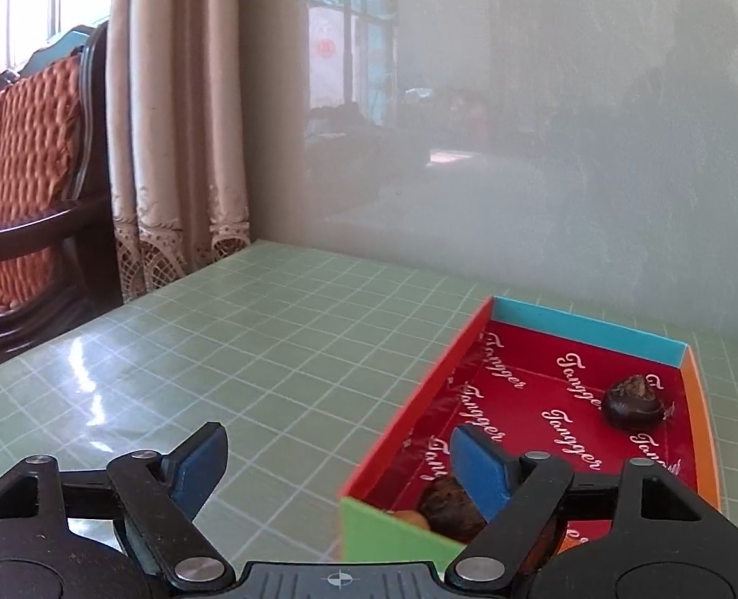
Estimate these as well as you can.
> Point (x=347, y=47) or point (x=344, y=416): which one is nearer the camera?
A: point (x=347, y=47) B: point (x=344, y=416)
B
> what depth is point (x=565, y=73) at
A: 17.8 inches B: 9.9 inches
A
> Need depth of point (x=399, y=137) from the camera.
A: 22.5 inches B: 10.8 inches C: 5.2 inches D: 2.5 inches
A
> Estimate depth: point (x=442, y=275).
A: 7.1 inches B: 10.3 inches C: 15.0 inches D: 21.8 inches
D
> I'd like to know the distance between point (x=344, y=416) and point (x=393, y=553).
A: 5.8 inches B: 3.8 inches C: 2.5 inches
A
